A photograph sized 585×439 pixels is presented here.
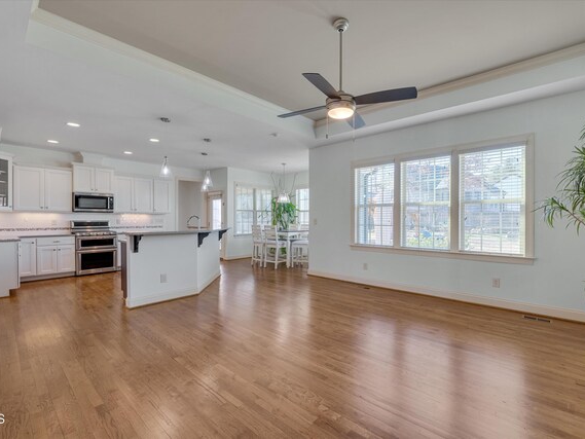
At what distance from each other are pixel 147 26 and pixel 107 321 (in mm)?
3203

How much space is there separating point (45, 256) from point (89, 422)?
535 centimetres

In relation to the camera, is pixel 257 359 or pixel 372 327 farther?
pixel 372 327

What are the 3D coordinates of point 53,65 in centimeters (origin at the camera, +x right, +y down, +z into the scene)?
(-232, -151, 292)

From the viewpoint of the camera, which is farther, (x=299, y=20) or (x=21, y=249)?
(x=21, y=249)

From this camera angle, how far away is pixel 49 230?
20.5 feet

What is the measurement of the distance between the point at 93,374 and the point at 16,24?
9.27 feet

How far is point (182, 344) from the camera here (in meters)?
2.87

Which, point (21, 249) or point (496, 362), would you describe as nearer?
point (496, 362)

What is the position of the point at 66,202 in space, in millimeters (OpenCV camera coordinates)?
(-4727, -368, 6258)

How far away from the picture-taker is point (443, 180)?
444cm

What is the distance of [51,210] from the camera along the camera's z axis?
6098 millimetres

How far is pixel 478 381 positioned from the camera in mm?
2172

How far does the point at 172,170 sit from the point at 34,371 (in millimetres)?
6455

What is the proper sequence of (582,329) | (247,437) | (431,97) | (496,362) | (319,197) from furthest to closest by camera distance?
(319,197) → (431,97) → (582,329) → (496,362) → (247,437)

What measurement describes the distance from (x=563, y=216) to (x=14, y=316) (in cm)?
685

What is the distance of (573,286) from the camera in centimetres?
339

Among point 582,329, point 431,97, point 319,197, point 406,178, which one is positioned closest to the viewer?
point 582,329

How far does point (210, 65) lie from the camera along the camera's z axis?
11.1ft

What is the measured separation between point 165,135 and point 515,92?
5.24m

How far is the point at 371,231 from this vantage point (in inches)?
209

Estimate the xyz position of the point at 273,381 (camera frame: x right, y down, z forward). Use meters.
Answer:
(-0.14, 1.23, 2.21)

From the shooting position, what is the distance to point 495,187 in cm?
394
